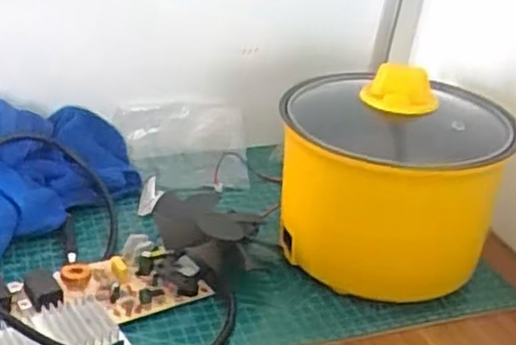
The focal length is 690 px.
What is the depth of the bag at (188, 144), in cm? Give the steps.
Endpoints: (112, 122), (243, 122)
Actual size ≈ 12.8 cm
Size in pixels = 243 - 112 = 131 px
Distance from the camera = focal length · actual size / size in pixels = 690 · 12.8 / 131 = 67.4 cm
